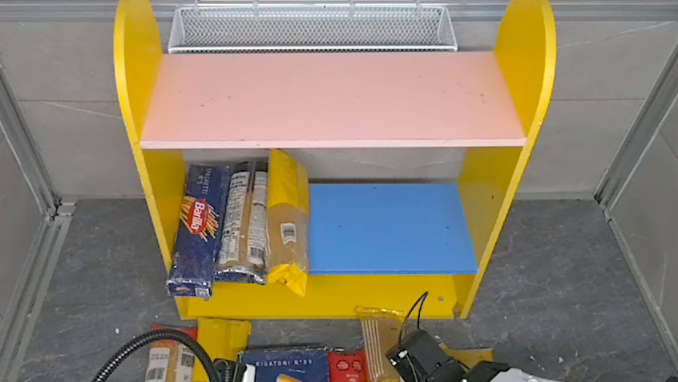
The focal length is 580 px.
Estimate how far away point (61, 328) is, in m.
1.04
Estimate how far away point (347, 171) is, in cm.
122.0
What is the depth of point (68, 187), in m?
1.23
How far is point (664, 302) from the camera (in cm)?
110.7
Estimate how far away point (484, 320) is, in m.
1.04
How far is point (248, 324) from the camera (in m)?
1.02
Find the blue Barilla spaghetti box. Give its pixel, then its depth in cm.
(195, 249), 91.4 cm
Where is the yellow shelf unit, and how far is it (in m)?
(437, 144), 0.738 m
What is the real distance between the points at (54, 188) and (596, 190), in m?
1.17
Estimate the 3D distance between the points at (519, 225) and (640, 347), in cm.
31.5
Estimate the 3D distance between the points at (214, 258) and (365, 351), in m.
0.29
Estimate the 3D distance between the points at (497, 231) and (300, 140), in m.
0.34
